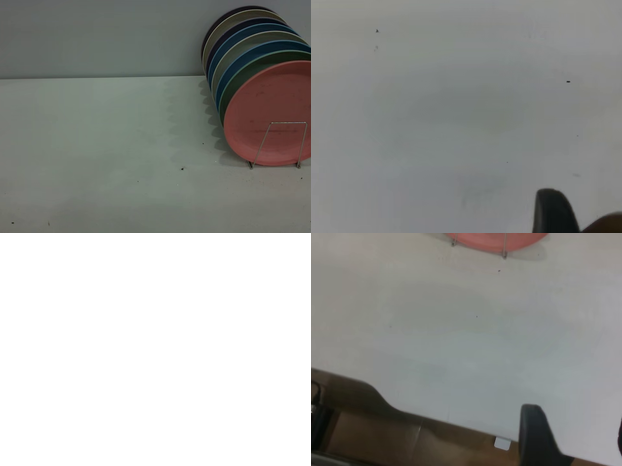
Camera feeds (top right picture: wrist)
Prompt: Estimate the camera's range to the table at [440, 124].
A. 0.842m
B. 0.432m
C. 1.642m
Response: B

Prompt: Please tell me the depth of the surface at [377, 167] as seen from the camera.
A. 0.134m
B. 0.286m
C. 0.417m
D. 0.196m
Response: C

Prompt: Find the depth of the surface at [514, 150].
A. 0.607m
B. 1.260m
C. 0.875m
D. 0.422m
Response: D

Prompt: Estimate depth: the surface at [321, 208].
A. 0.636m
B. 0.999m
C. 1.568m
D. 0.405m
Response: D

